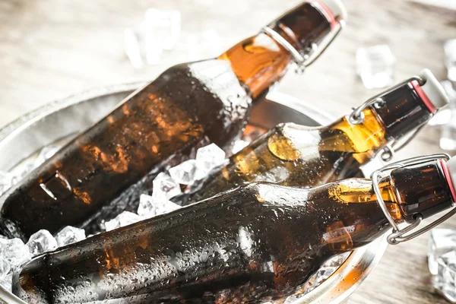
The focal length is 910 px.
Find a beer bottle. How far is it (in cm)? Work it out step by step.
Pixel: (328, 143)
Opposite edges: (180, 200), (447, 97)
Apparent span = sqrt((447 - 180)^2 + (200 - 97)^2) = 286 px
True span: about 19.3 cm
Depth = focal length * true span / apparent span = 910 * 19.3 / 286 = 61.4 cm
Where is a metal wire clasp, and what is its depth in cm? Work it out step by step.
Pixel: (412, 226)
Opposite edges: (405, 241), (407, 159)
Apparent span = sqrt((407 - 405)^2 + (241 - 159)^2) = 82 px
True span: about 4.9 cm
Depth = focal length * true span / apparent span = 910 * 4.9 / 82 = 54.4 cm
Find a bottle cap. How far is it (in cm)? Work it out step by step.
Pixel: (431, 91)
Opposite edges: (420, 72), (439, 108)
Apparent span = sqrt((439 - 420)^2 + (108 - 72)^2) = 41 px
True span: about 2.6 cm
Depth = focal length * true span / apparent span = 910 * 2.6 / 41 = 57.7 cm
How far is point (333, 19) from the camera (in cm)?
65.5
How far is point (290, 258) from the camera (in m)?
0.540
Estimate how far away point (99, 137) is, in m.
0.620
